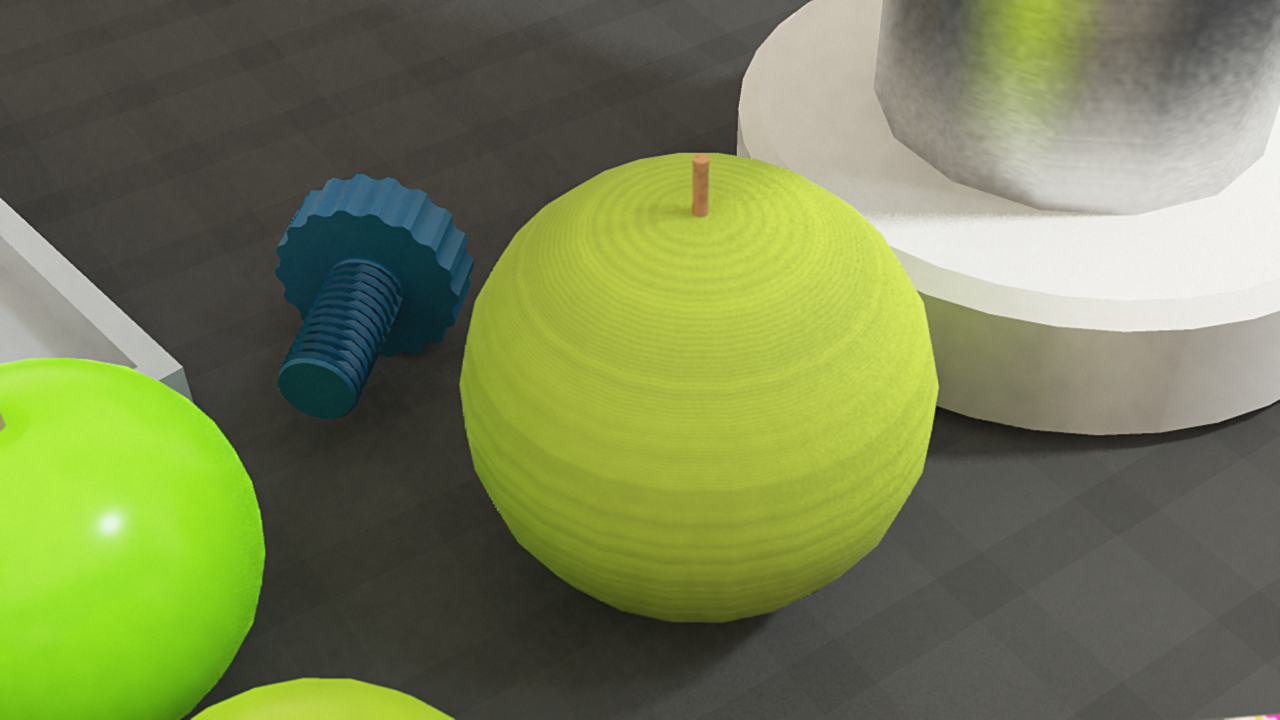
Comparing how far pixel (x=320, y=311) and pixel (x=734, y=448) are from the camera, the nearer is pixel (x=734, y=448).
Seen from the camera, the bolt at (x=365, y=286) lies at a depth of 12 in.
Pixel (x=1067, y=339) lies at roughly 11 in from the camera.
